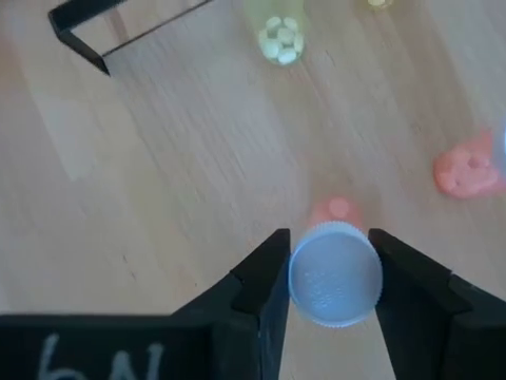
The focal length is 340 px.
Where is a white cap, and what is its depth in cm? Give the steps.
Position in the image: (334, 262)
Edge pixels: (335, 222), (335, 326)
Size in pixels = 326 - 222 = 104 px
True size ~ 2.6 cm
Depth = focal length * true size / size in pixels = 340 * 2.6 / 104 = 8.5 cm
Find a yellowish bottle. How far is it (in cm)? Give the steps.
Position in the image: (276, 16)
Edge pixels: (252, 32), (304, 32)
Size in pixels = 304 - 252 = 52 px
True size ~ 2.5 cm
Depth = focal length * true size / size in pixels = 340 * 2.5 / 52 = 16.3 cm
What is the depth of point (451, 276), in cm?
7.2
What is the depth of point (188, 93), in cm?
15.9
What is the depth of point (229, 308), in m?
0.059
